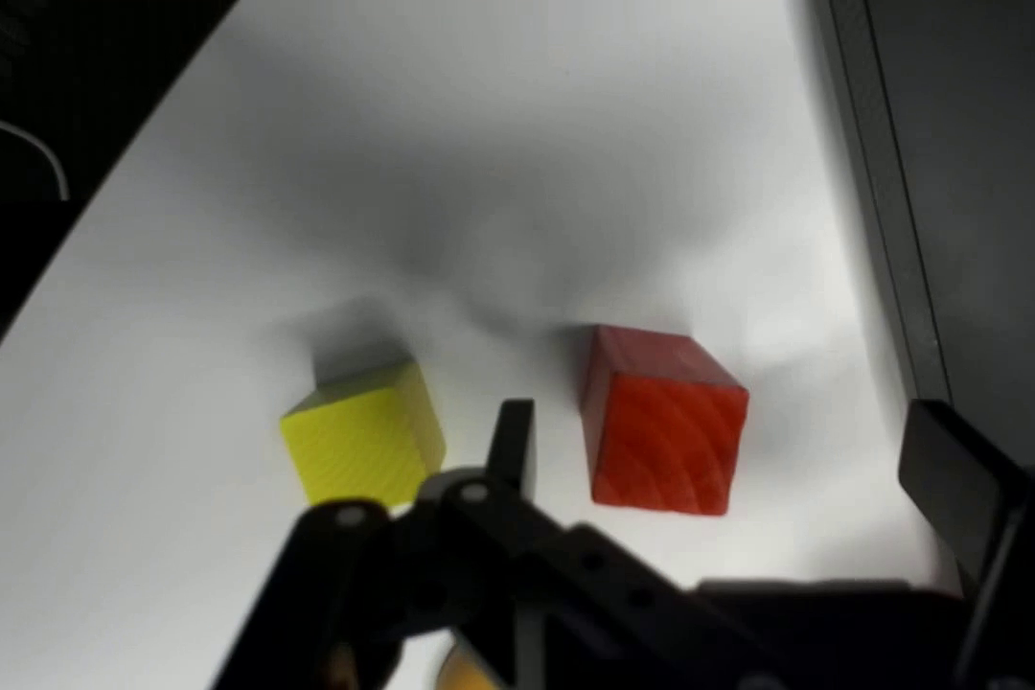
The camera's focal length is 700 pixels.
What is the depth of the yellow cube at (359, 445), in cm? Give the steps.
Physical size ≈ 3.6 cm
Edges: (295, 465), (437, 422)
Apparent size = sqrt((437 - 295)^2 + (465 - 422)^2) = 148 px
Distance from the camera = focal length * physical size / apparent size = 700 * 3.6 / 148 = 17.0 cm
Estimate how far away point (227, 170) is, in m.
0.18
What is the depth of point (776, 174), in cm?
18.9
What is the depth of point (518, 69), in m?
0.18
